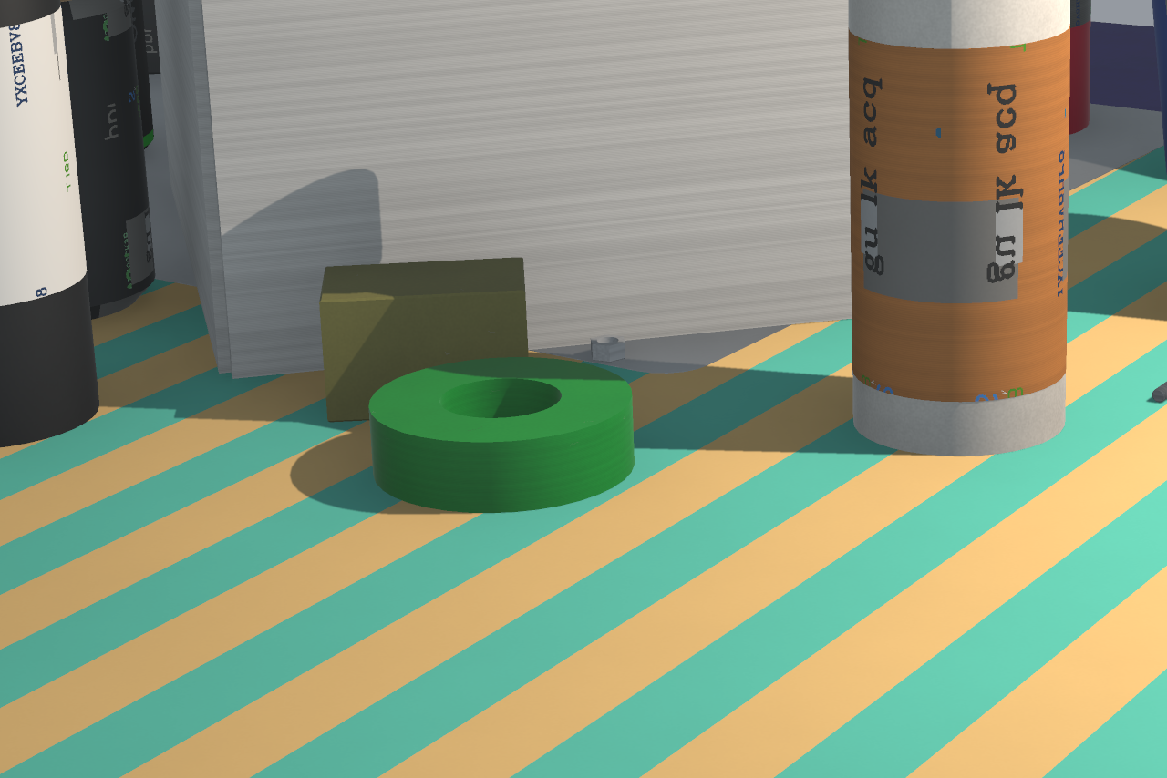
> In this image, is the block at 415,322 over 50 centimetres away from the camera? Answer yes or no.
Yes.
> Find the depth of the nut at 608,348. (Unit: centimetres)
86.1
> Is the point at 197,287 in excess of 50 centimetres from the lens? Answer yes or no.
Yes.
> Which is closer to the camera if you compare the point at 762,165 and the point at 519,760?
point at 519,760
> In this image, is the point at 905,125 over 41 centimetres away from the camera? Answer yes or no.
Yes.
> Find out if the point at 9,324 is farther than 40 centimetres from the camera
Answer yes or no.
Yes.
